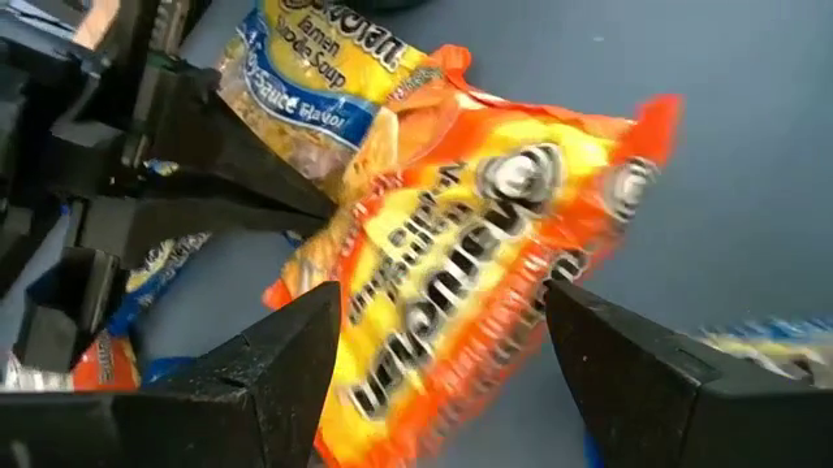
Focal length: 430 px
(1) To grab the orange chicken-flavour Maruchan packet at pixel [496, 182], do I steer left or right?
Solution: right
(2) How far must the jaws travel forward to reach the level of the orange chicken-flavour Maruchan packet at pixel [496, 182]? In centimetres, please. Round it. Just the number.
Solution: 3
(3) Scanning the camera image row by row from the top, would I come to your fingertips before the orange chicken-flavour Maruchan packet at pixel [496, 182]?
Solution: no
